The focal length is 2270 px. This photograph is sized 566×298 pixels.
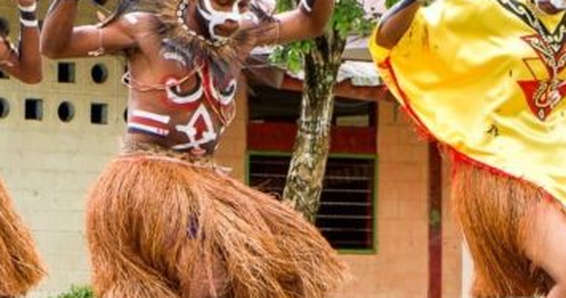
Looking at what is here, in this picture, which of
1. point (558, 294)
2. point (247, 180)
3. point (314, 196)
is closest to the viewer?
point (558, 294)

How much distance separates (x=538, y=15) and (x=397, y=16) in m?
0.52

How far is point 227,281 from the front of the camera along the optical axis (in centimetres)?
805

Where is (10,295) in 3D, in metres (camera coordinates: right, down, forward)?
(-1.05, 0.56, 8.70)

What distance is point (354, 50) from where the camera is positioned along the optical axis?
68.0 feet

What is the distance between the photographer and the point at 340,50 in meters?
16.6

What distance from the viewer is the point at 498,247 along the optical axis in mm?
7833

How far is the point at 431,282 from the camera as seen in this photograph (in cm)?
2305

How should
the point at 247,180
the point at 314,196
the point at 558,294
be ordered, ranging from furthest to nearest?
1. the point at 247,180
2. the point at 314,196
3. the point at 558,294

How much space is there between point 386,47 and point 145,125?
3.06 ft

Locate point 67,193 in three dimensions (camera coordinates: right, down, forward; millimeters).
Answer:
(-1971, 409, 20798)

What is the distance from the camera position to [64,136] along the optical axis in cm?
2073

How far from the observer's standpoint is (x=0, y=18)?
66.4 feet

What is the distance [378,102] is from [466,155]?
14.6 meters

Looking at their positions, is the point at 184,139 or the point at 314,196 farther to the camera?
the point at 314,196

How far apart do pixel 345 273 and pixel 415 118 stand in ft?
2.11

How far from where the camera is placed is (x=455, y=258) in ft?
75.9

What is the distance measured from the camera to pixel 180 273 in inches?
320

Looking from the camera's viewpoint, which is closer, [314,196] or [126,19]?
[126,19]

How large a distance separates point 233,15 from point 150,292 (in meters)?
1.09

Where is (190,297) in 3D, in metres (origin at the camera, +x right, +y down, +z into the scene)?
(-0.33, 0.53, 8.09)

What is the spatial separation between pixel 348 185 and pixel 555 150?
14672 mm
